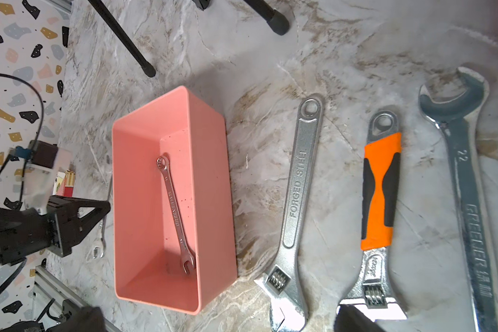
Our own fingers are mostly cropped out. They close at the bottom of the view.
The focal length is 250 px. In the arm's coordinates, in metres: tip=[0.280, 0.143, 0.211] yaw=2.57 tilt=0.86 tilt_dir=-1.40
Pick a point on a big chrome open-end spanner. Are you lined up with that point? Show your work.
Big chrome open-end spanner: pixel (472, 203)
Spot straight below the gripper: (341, 254)
Error right in the picture ≈ 0.098 m
Error up in the picture ≈ 0.047 m
Picture right, in the arm's axes = (cos(yaw), sin(yaw)) = (cos(2.57), sin(2.57)) = (-0.841, 0.541)
Picture up, in the arm's axes = (-sin(yaw), cos(yaw)) = (-0.541, -0.841)
Move = error right × picture right + error up × picture up = 0.098 × (-0.841, 0.541) + 0.047 × (-0.541, -0.841) = (-0.108, 0.013) m
New position = tip + move = (0.280, 0.143) + (-0.108, 0.013) = (0.172, 0.156) m
Distance to move = √((-0.108)² + 0.013²) = 0.109 m
Lined up (within 0.02 m)? 0.109 ≥ 0.02, so no
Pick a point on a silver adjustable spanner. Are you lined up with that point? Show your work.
Silver adjustable spanner: pixel (297, 191)
Spot straight below the gripper: (341, 254)
Error right in the picture ≈ -0.040 m
Error up in the picture ≈ 0.061 m
Picture right, in the arm's axes = (cos(yaw), sin(yaw)) = (cos(2.57), sin(2.57)) = (-0.841, 0.541)
Picture up, in the arm's axes = (-sin(yaw), cos(yaw)) = (-0.541, -0.841)
Move = error right × picture right + error up × picture up = -0.040 × (-0.841, 0.541) + 0.061 × (-0.541, -0.841) = (0.001, -0.073) m
New position = tip + move = (0.280, 0.143) + (0.001, -0.073) = (0.281, 0.070) m
Distance to move = √(0.001² + (-0.073)²) = 0.073 m
Lined up (within 0.02 m)? 0.073 ≥ 0.02, so no
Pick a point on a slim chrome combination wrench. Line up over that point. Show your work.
Slim chrome combination wrench: pixel (175, 212)
Spot straight below the gripper: (341, 254)
Error right in the picture ≈ -0.233 m
Error up in the picture ≈ 0.038 m
Picture right, in the arm's axes = (cos(yaw), sin(yaw)) = (cos(2.57), sin(2.57)) = (-0.841, 0.541)
Picture up, in the arm's axes = (-sin(yaw), cos(yaw)) = (-0.541, -0.841)
Move = error right × picture right + error up × picture up = -0.233 × (-0.841, 0.541) + 0.038 × (-0.541, -0.841) = (0.175, -0.158) m
New position = tip + move = (0.280, 0.143) + (0.175, -0.158) = (0.455, -0.015) m
Distance to move = √(0.175² + (-0.158)²) = 0.236 m
Lined up already (within 0.02 m)? 0.236 ≥ 0.02, so no
